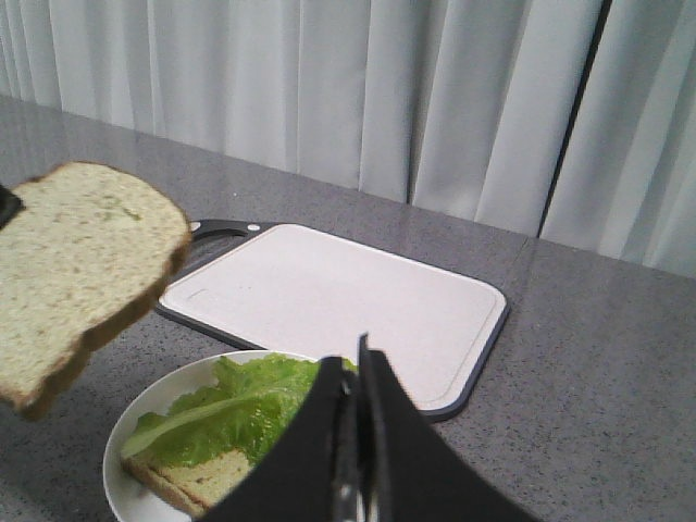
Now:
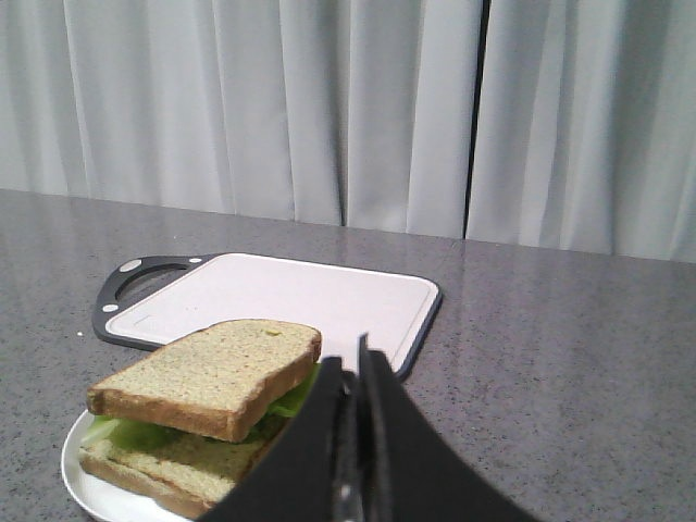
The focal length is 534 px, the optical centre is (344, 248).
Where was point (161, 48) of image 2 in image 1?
out of view
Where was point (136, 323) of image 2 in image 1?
[189, 297]
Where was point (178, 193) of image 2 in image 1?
[243, 143]
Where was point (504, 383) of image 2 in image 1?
[569, 433]
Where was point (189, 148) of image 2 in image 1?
[259, 98]
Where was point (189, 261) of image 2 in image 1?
[247, 228]
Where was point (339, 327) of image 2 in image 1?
[395, 336]
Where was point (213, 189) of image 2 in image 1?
[278, 145]
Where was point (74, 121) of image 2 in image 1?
[146, 54]
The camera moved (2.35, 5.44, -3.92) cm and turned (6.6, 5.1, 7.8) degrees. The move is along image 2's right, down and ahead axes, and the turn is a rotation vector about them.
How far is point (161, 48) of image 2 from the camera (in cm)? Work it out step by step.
In image 1: out of view, so can't triangulate
Depth by eye ≈ 87.7 cm
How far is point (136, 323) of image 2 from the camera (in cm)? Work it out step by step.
In image 1: (189, 297)
Lens distortion: small
Without the rotation = (189, 297) rotated by (-6.6, -5.1, -7.8) degrees = (145, 387)
Disparity in y = 387 - 323 = 64 px
Pixels from centre = 387 - 248 = 139 px
Depth = (focal length * move down - pixels from centre * move ahead) / disparity = (534 * 5.44 - 139 * (-3.92)) / 64 = (2904.96 - (-544.88)) / 64 = 3449.84 / 64 = 53.9 cm
